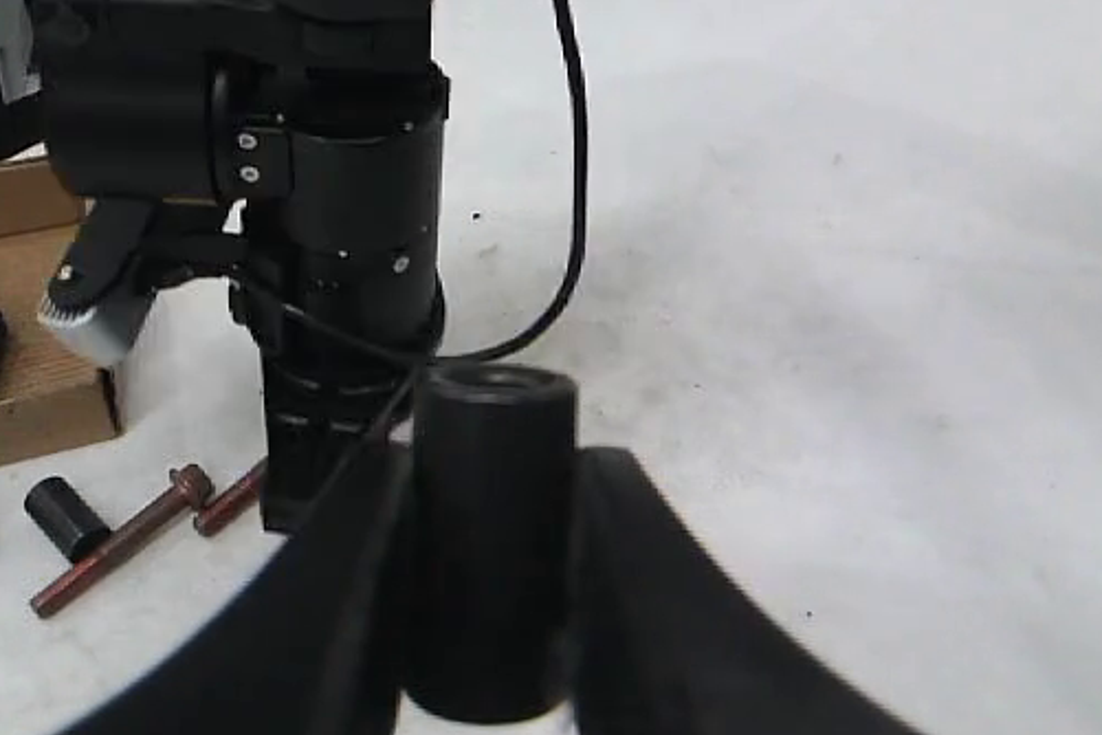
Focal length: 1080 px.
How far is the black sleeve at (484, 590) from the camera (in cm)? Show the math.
Actual size ~ 3.6 cm
Opposite edges: (478, 725), (496, 364)
Size in the image = sqrt((496 - 478)**2 + (725 - 364)**2) = 361 px
Depth = focal length * actual size / size in the image = 1080 * 3.6 / 361 = 10.8 cm
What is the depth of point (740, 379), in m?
0.479
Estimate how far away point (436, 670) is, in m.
0.109
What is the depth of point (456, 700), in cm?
10.8
